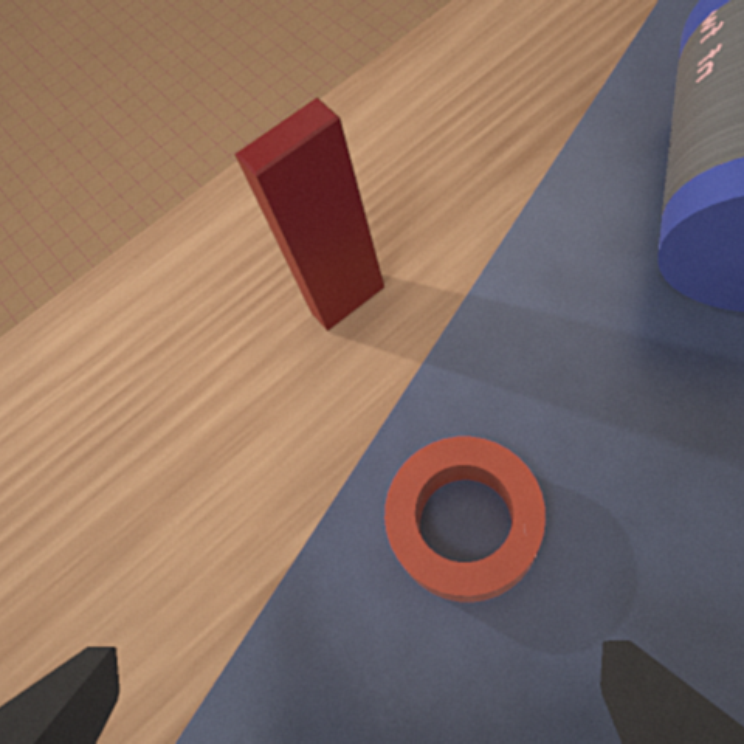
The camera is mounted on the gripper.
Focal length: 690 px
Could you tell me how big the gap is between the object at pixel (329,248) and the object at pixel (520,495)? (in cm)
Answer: 7.0 centimetres.
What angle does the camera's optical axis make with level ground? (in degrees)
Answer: 64°.
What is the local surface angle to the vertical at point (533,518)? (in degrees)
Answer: 90°.
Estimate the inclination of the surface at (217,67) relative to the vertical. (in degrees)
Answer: 90°.
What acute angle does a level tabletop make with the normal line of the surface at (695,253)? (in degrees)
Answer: 0°.
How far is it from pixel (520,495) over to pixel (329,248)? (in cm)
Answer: 10.6 centimetres.
